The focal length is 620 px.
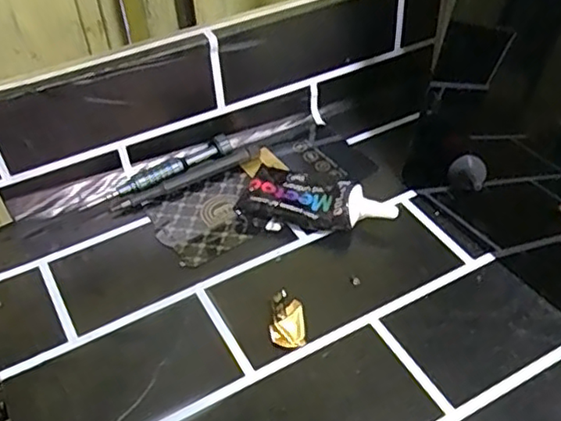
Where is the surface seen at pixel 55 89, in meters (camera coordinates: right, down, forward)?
(-0.135, -0.073, 0.372)

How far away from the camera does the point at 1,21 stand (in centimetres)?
90.0

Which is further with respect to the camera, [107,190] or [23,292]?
[107,190]

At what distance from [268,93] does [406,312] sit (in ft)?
0.634

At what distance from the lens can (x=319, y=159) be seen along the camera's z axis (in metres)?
0.450

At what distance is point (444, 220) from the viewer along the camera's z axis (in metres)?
0.409

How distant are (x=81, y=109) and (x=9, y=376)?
0.540ft

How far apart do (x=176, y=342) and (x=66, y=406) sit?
0.065 metres

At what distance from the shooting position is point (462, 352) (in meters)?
0.334

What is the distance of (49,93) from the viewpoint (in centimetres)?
37.2

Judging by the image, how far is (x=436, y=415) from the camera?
30.7 cm

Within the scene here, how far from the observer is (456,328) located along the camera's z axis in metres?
0.346

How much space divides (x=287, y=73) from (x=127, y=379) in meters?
0.244

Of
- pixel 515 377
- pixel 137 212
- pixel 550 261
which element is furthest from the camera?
pixel 550 261

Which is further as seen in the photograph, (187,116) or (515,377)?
(187,116)

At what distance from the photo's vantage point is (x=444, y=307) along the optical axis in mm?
357

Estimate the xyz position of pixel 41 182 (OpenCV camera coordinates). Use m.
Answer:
(-0.157, -0.018, 0.407)

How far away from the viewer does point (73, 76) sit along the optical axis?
37.6 centimetres

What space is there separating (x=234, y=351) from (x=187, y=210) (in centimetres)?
11.8

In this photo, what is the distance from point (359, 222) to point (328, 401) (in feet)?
0.420

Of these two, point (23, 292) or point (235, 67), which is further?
point (235, 67)

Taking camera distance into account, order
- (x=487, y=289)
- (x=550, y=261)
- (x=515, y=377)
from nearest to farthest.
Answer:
(x=515, y=377), (x=487, y=289), (x=550, y=261)

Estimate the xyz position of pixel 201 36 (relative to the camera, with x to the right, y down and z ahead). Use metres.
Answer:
(-0.051, -0.114, 0.406)
